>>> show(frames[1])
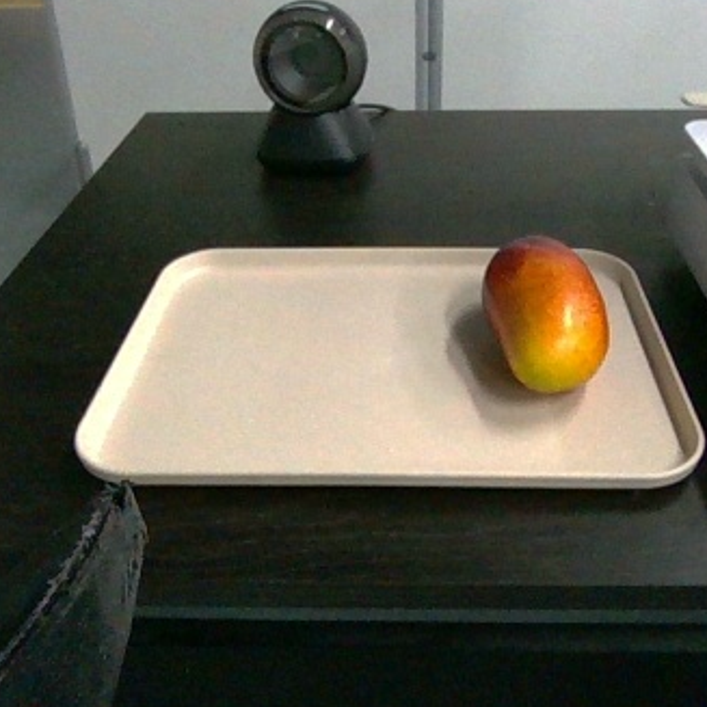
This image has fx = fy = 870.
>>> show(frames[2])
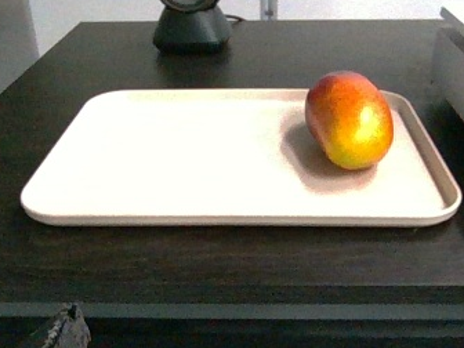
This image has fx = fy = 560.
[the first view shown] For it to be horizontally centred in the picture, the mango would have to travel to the left.
